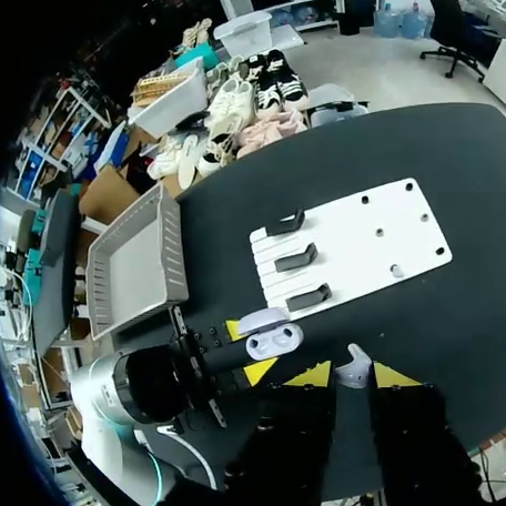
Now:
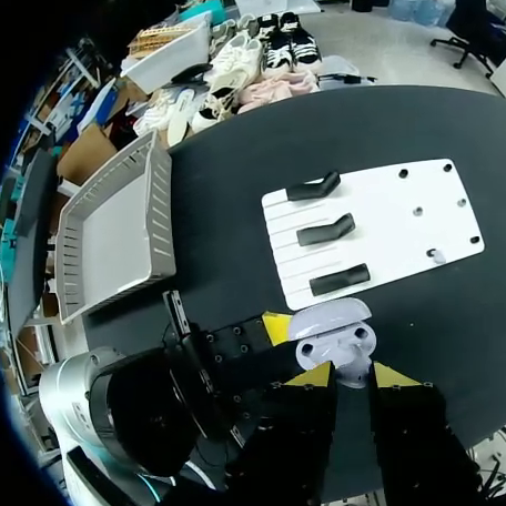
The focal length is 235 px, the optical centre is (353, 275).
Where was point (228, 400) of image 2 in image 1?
[208, 381]
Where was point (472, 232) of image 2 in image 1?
[436, 244]
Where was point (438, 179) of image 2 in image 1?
[399, 199]
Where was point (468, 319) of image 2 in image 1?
[439, 327]
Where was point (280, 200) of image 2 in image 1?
[263, 236]
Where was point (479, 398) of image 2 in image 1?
[462, 405]
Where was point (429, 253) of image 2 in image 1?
[392, 269]
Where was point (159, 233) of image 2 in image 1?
[172, 267]
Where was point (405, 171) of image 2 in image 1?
[366, 197]
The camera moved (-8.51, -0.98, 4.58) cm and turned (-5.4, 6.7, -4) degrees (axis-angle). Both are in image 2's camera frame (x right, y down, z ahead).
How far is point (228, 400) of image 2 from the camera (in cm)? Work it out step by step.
Match in image 1: (208, 381)
Lens distortion: too large to triangulate
Depth by eye ≈ 12.6 cm
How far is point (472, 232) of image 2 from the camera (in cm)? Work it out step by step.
Match in image 1: (436, 244)
Lens distortion: too large to triangulate
Depth by eye ≈ 32.2 cm
